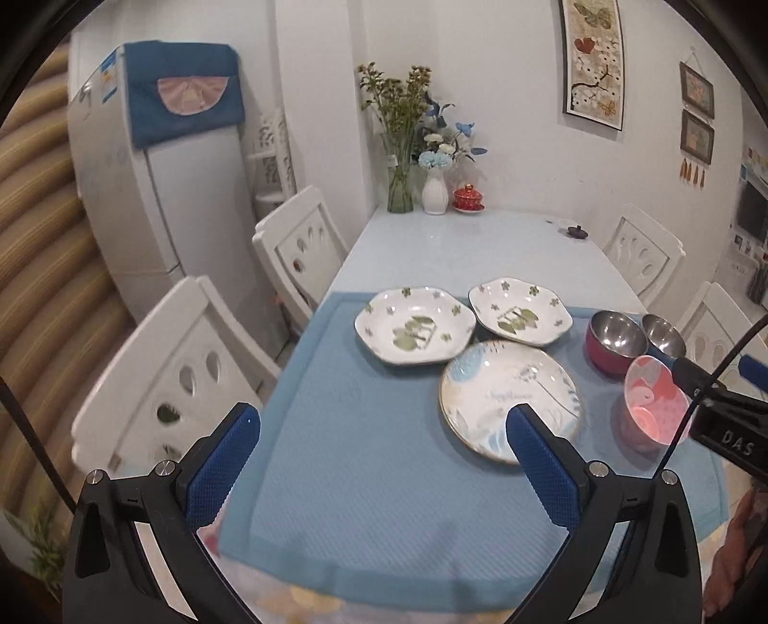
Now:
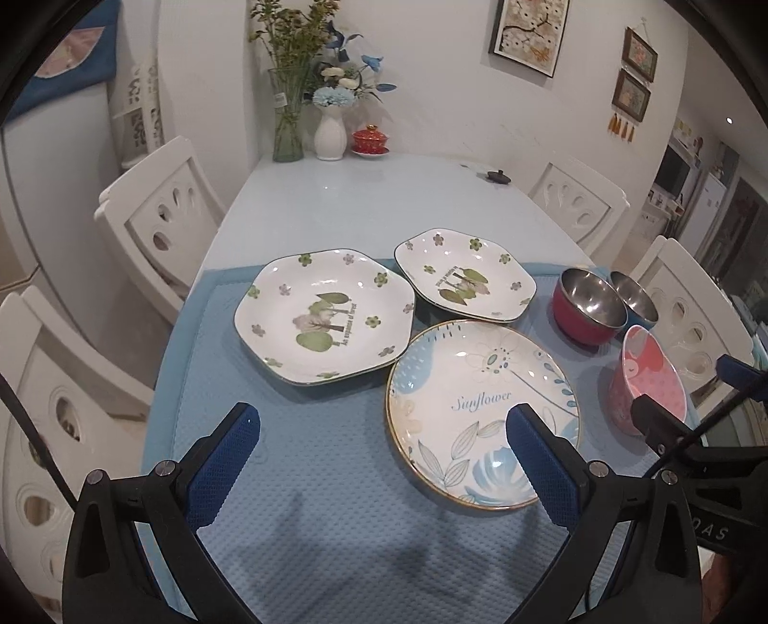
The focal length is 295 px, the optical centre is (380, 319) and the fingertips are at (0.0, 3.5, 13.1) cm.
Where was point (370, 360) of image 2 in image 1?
[438, 357]
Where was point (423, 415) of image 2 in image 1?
[464, 397]
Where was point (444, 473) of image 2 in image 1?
[469, 433]
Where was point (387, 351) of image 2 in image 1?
[450, 353]
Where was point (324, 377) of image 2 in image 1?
[406, 361]
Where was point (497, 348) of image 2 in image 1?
[529, 364]
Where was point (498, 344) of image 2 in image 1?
[530, 361]
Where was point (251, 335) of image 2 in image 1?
[364, 334]
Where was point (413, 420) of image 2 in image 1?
[457, 398]
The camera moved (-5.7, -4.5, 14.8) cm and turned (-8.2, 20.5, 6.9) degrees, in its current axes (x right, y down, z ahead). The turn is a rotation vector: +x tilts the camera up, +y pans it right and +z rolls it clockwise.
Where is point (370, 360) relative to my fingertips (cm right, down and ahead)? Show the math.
In image 1: (438, 357)
Lens distortion: small
Corrected for the turn = (438, 357) rotated by (8.2, -20.5, -6.9) degrees = (333, 313)
Disparity in y = 313 - 360 = -47 px
Pixels from centre = 313 - 319 = -6 px
Depth = (focal length * move down - pixels from centre * move ahead) / disparity = (295 * (-4.5) - (-6) * 14.8) / (-47) = (-1327.5 - (-88.8)) / (-47) = -1238.7 / (-47) = 26.4 cm
Right of the camera = (x - centre x) * depth / focal length = (370 - 380) * 26.4 / 295 = -0.9 cm
Down from the camera = (y - centre y) * depth / focal length = (360 - 319) * 26.4 / 295 = 3.7 cm
Offset = (right, down, depth) - fingertips = (-0.9, 3.7, 26.4) - (0.0, 3.5, 13.1) = (-0.9, 0.2, 13.3) cm
Between the fingers? no
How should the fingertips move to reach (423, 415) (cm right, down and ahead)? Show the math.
In image 1: (464, 397)
Lens distortion: small
Corrected for the turn = (464, 397) rotated by (8.2, -20.5, -6.9) degrees = (361, 347)
Disparity in y = 347 - 415 = -68 px
Pixels from centre = 347 - 319 = 28 px
Depth = (focal length * move down - pixels from centre * move ahead) / disparity = (295 * (-4.5) - 28 * 14.8) / (-68) = (-1327.5 - 414.4) / (-68) = -1741.9 / (-68) = 25.6 cm
Right of the camera ~ 3.9 cm
Down from the camera ~ 8.7 cm
Offset = (right, down, depth) - fingertips = (3.9, 8.7, 25.6) - (0.0, 3.5, 13.1) = (3.9, 5.2, 12.5) cm
Between the fingers? no
